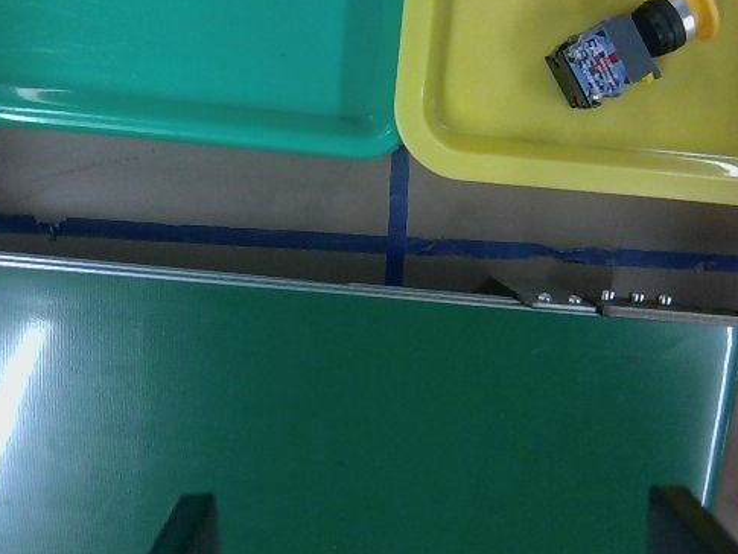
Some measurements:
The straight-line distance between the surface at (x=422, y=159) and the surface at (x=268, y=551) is 20.3 centimetres.
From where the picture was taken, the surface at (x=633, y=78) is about 34.7 centimetres away.
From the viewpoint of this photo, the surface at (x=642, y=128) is 38.3 centimetres away.
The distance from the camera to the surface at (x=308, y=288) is 32.1 centimetres.
